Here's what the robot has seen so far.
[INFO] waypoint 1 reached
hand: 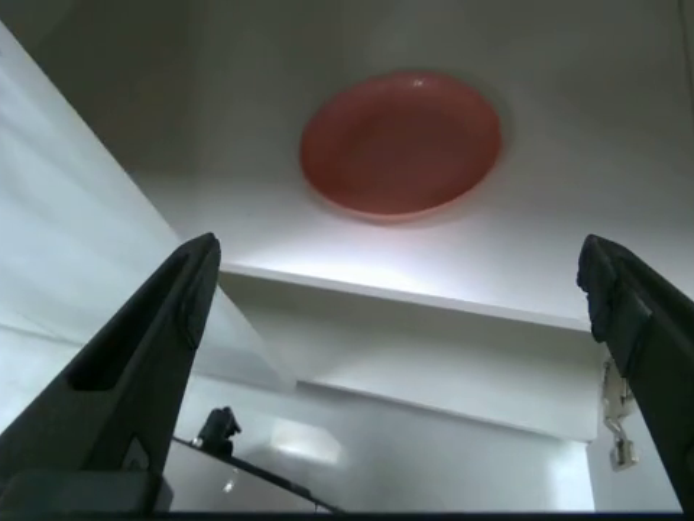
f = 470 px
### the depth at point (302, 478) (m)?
0.656 m

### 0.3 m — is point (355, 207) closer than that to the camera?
No

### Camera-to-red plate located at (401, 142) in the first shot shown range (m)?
0.384 m

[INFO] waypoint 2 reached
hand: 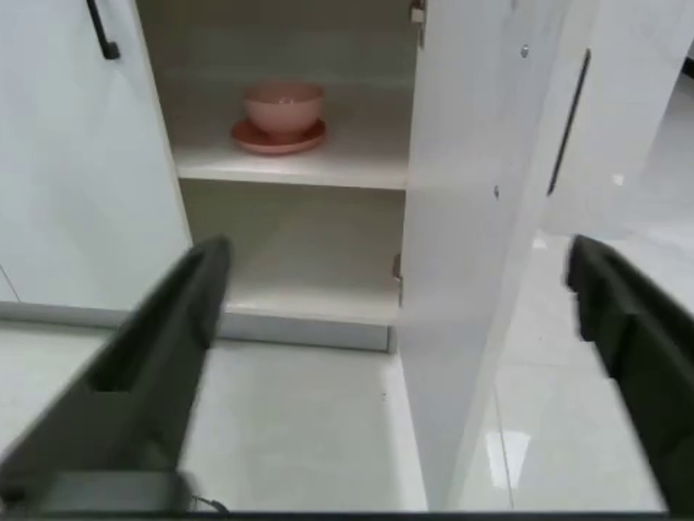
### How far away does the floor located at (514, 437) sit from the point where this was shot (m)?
0.805 m

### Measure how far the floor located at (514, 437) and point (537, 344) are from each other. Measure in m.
0.217 m

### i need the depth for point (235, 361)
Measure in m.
0.946 m

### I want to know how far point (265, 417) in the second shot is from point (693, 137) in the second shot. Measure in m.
1.810 m

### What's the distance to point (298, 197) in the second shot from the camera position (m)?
1.135 m

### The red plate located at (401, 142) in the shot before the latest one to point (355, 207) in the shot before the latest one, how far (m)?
0.074 m

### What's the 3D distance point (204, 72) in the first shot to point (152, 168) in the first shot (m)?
0.120 m

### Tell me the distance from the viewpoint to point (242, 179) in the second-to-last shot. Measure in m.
0.407 m

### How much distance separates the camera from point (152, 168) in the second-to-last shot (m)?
0.441 m

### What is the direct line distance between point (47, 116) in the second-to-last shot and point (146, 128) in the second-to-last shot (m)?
0.237 m

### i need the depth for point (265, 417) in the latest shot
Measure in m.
0.851 m

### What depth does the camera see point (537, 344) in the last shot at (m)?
0.944 m

